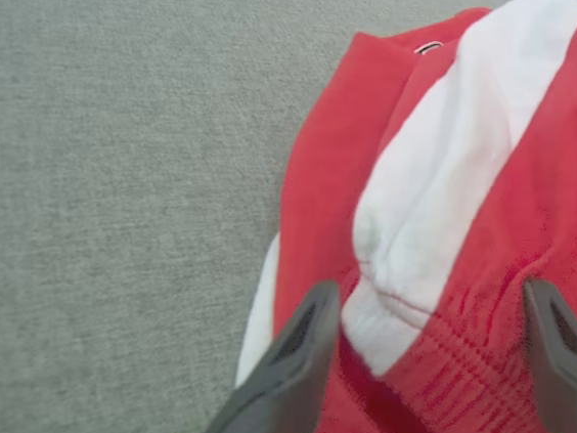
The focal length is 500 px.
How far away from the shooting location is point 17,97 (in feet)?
0.607

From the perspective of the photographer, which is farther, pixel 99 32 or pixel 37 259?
pixel 99 32

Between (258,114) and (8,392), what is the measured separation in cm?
12.4

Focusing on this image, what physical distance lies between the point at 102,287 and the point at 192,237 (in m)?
0.028

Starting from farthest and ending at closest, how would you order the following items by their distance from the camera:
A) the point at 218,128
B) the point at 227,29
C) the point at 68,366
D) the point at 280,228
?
the point at 227,29 → the point at 218,128 → the point at 280,228 → the point at 68,366

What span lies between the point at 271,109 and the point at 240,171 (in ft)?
0.132

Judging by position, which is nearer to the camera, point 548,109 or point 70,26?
point 548,109

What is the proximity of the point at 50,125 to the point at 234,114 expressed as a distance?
5.8cm

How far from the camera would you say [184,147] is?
183mm

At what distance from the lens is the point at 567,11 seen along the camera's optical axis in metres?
0.158

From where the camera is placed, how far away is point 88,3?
9.39 inches

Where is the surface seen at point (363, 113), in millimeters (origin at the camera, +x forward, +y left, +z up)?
(170, -25, 34)

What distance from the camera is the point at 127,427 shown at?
120 mm

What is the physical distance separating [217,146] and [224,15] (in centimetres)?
9.8

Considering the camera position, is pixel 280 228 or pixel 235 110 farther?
pixel 235 110

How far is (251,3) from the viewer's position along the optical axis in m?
0.275

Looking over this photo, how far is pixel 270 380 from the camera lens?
81 millimetres

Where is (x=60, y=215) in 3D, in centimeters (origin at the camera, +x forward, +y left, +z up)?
(15.5, 6.0, -0.1)

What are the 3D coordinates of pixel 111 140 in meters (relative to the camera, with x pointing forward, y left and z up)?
(0.179, 0.054, 0.023)

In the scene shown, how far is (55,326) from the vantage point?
5.24 inches

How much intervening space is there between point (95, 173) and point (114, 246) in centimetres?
2.8

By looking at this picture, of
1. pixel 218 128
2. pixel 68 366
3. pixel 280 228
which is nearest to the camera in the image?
pixel 68 366

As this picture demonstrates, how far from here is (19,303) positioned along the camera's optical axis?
5.35 inches
